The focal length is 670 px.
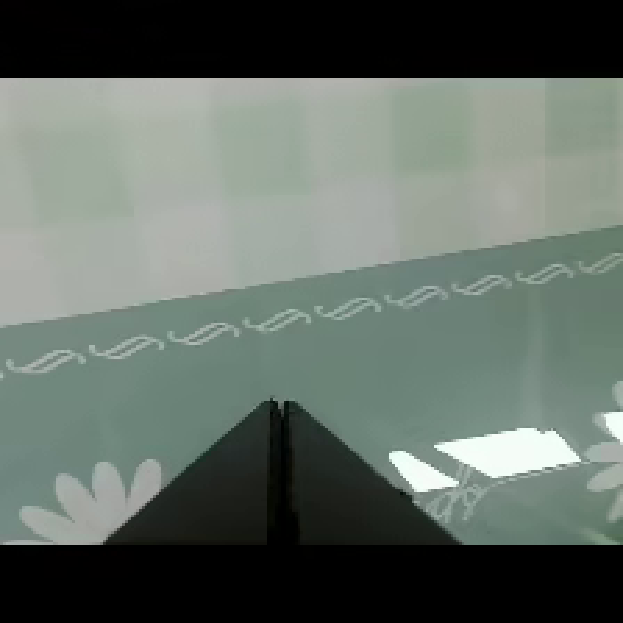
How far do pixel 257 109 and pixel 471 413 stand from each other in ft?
0.622

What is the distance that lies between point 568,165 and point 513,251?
1.97 inches

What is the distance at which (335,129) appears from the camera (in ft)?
0.987

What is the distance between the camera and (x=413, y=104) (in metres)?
0.306

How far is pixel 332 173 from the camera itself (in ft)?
1.002

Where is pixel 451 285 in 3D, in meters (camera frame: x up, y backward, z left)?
(0.019, -0.333, -0.080)

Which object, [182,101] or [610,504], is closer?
[182,101]

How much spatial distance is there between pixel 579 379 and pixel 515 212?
103 mm

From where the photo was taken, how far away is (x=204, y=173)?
0.292m

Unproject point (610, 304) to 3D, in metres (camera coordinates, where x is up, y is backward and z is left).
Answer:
(0.010, -0.357, -0.171)

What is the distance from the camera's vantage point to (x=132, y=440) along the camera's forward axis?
0.316 metres

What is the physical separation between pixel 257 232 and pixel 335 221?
37 mm

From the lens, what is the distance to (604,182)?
0.339 meters

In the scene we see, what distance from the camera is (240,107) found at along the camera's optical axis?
28.9 centimetres

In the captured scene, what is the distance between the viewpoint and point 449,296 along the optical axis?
334 millimetres

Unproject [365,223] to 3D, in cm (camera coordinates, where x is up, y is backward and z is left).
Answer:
(4.6, -31.5, -3.5)

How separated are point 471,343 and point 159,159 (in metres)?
0.179

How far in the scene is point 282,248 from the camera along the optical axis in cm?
30.9

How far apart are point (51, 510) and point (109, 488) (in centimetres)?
2.9
